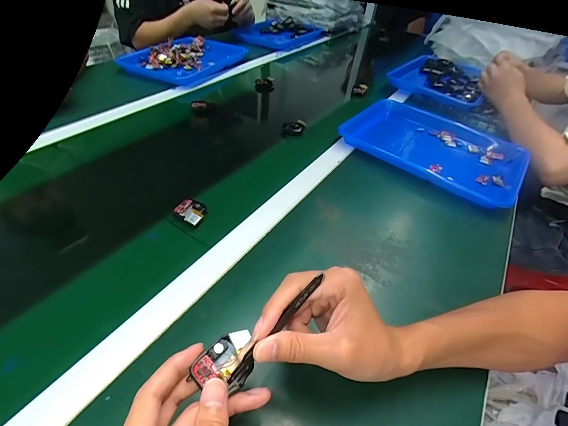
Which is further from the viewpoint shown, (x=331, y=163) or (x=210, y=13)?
(x=210, y=13)

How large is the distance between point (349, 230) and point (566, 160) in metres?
0.48

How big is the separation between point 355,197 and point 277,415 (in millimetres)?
338

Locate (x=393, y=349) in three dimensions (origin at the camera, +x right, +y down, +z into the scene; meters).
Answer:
(0.087, 0.109, 0.239)

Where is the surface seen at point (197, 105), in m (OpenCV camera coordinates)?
(-0.201, -0.250, 0.697)

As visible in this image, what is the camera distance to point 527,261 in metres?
0.76

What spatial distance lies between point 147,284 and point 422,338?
321mm

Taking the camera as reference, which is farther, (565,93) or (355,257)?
(565,93)

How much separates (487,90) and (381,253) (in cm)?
52.1

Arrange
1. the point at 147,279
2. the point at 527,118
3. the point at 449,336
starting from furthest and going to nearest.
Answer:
the point at 527,118 → the point at 147,279 → the point at 449,336

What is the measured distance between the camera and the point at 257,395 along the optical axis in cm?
22.3

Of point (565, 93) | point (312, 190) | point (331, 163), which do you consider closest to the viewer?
point (312, 190)

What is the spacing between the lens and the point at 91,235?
1046 millimetres

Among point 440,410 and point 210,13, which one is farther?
point 210,13

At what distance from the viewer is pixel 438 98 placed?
76.5cm

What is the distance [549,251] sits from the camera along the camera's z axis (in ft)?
2.44

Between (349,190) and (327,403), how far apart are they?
328 millimetres

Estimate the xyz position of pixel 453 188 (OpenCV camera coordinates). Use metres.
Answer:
(0.287, -0.042, 0.513)

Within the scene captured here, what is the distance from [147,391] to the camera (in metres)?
0.19

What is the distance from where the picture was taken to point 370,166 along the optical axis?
0.58 meters

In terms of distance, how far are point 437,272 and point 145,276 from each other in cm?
39.2

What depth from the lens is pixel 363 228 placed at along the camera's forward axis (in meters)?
0.46

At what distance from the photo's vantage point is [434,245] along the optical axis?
1.509 feet
